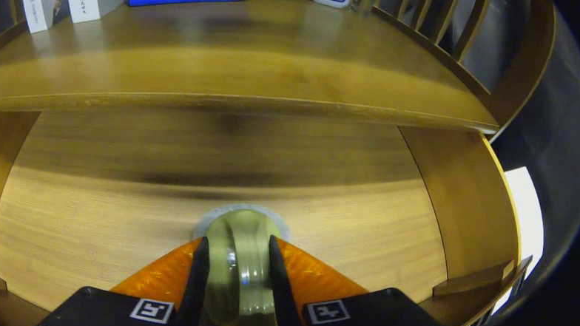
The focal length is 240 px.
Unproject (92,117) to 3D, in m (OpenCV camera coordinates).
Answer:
(-0.214, -0.054, 0.196)

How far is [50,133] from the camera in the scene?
0.17 metres

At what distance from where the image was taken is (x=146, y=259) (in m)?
0.14

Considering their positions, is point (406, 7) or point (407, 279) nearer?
point (407, 279)

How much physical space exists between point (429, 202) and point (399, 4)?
1.096 feet

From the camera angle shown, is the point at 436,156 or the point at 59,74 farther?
the point at 436,156

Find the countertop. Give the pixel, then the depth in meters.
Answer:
(208,70), 0.109 meters

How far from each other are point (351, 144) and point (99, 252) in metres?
0.27

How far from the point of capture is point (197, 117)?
0.761 feet

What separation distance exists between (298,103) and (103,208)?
0.18 m

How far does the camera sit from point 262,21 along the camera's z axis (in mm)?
171

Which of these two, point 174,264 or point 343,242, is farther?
point 343,242

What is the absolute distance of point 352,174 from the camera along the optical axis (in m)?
0.24

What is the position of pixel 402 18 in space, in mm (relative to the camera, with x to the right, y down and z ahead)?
(195, -249, 287)

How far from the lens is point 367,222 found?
0.697 ft

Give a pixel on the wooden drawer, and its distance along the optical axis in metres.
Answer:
[76,224], 0.135 metres

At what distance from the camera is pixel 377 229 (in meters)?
0.21

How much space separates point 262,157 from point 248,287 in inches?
5.50

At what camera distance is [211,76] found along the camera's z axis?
0.349ft
